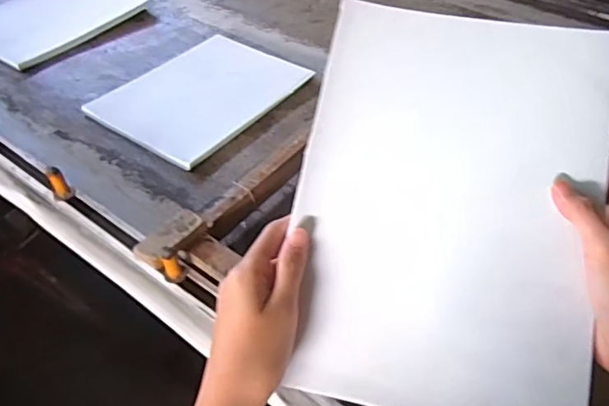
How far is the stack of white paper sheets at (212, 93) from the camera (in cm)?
78.4
